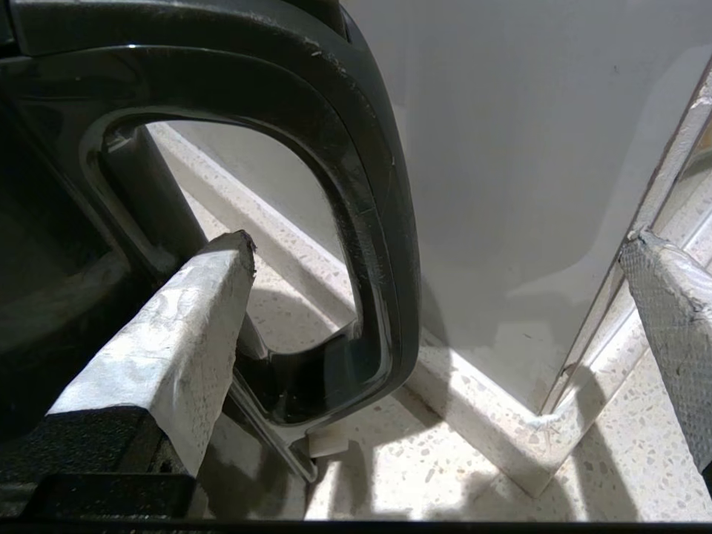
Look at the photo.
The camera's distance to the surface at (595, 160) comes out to 4.1 in.
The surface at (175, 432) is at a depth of 3.6 in.
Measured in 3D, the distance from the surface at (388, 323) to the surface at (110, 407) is 2.7 in.
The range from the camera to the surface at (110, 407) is 3.3 in.
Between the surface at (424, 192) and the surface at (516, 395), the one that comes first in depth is the surface at (424, 192).
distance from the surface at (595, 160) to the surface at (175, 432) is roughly 4.1 in
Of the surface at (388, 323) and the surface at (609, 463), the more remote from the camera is the surface at (609, 463).
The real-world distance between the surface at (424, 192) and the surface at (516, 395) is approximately 4.2 in.
